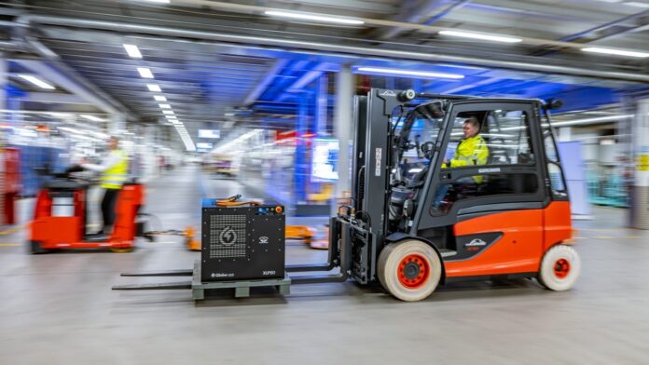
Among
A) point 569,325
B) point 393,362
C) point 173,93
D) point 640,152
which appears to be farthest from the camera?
point 173,93

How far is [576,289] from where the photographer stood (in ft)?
17.4

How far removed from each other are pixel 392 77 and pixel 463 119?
21.3 ft

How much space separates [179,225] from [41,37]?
441 centimetres

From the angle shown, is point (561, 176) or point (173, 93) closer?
point (561, 176)

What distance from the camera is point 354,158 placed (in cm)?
510

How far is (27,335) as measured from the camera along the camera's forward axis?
355 cm

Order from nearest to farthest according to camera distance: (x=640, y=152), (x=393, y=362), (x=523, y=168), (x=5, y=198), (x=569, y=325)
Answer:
1. (x=393, y=362)
2. (x=569, y=325)
3. (x=523, y=168)
4. (x=5, y=198)
5. (x=640, y=152)

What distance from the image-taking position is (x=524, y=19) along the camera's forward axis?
27.4 feet

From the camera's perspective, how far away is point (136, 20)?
7.63 m

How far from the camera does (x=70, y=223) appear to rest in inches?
259

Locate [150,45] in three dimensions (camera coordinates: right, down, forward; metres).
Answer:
(-3.05, -2.41, 7.83)

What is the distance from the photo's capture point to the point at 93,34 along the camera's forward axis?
24.5ft

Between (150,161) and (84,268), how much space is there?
2754cm

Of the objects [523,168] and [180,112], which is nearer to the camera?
[523,168]

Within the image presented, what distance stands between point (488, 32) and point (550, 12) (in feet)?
3.75

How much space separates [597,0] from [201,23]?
22.0 feet

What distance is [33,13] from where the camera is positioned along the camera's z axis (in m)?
7.19

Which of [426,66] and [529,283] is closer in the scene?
[529,283]

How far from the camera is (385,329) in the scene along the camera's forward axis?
12.6 ft

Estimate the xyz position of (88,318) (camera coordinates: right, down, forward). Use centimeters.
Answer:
(-209, 121, 394)

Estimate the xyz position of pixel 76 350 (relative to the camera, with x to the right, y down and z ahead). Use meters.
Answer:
(-1.82, 1.24, 3.29)

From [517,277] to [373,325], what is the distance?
6.40ft
